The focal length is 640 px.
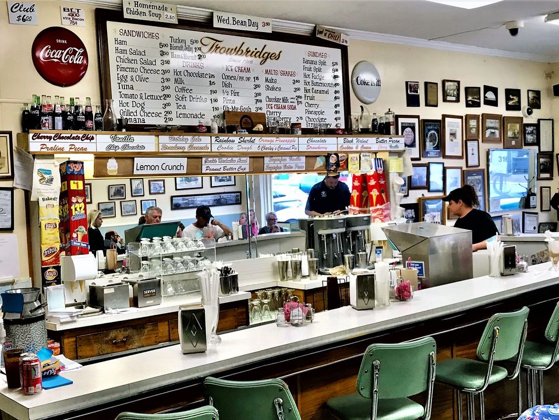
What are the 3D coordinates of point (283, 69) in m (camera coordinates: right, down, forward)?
(0.05, -1.44, 6.57)

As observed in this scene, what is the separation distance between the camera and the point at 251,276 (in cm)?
583

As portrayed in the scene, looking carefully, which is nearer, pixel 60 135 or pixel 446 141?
pixel 60 135

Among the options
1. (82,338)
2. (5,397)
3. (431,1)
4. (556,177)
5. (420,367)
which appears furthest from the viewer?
(556,177)

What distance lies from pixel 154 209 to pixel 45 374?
3.27 metres

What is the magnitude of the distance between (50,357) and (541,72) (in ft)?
27.8

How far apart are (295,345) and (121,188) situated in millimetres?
3098

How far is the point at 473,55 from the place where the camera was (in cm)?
831

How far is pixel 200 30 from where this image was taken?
5978 mm

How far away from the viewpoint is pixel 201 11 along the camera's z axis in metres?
5.99

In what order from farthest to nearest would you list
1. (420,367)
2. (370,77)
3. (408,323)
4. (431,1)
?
(370,77), (431,1), (408,323), (420,367)

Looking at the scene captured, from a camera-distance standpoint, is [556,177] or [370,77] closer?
[370,77]

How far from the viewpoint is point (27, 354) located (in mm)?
2563

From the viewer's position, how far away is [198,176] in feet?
19.8

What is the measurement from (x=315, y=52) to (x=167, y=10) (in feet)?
5.63

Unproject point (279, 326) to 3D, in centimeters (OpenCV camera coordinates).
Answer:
(0, 60, 333)

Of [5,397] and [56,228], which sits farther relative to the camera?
[56,228]

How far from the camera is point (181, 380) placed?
2.65 m

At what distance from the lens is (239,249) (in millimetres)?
6179

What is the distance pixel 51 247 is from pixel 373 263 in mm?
3042

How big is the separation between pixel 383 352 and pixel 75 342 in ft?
7.77

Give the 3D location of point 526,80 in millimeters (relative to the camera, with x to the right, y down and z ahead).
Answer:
(3508, -1831, 8958)

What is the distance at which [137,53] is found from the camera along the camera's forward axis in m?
5.64
